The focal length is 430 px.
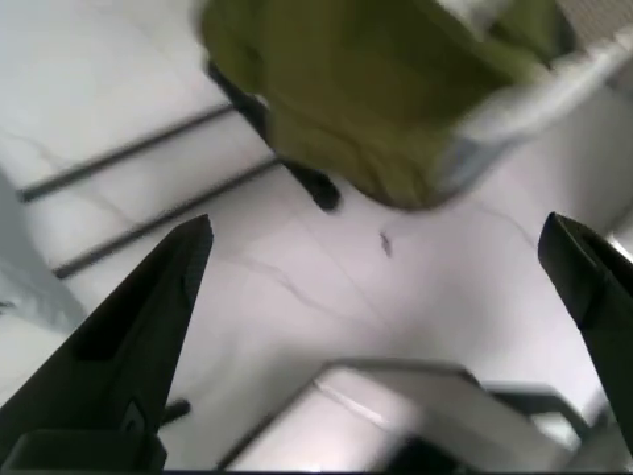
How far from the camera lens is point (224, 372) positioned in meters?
0.628

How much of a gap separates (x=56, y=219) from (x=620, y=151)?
120.4 centimetres

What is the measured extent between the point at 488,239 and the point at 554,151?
0.329 metres

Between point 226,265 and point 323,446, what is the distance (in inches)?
14.66

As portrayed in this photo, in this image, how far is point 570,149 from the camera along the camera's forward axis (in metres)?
0.971

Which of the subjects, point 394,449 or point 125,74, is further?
point 125,74

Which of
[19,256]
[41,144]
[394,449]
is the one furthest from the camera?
[41,144]

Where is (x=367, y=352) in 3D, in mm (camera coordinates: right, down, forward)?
(84, 188, 688)

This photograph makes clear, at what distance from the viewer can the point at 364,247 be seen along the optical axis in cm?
76.4

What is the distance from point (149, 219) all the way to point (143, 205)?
0.095 feet

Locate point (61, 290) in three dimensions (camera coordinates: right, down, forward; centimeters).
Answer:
(-34.7, 7.3, 59.6)

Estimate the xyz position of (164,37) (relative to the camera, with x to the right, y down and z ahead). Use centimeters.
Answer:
(-30.6, -40.3, 87.4)

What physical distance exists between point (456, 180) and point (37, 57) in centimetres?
76.9

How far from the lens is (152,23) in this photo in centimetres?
88.4

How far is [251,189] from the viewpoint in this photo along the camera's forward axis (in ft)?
2.498

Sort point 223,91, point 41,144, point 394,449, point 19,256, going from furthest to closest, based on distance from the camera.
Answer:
point 223,91 > point 41,144 > point 19,256 > point 394,449

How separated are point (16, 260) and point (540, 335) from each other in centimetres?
83.3

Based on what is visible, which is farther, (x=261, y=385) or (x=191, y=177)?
(x=191, y=177)

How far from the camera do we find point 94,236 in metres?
0.655

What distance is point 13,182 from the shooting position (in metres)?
0.662

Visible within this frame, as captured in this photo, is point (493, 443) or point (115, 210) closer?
point (493, 443)

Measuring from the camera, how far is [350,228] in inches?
30.45

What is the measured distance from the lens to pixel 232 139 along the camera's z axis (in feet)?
2.607
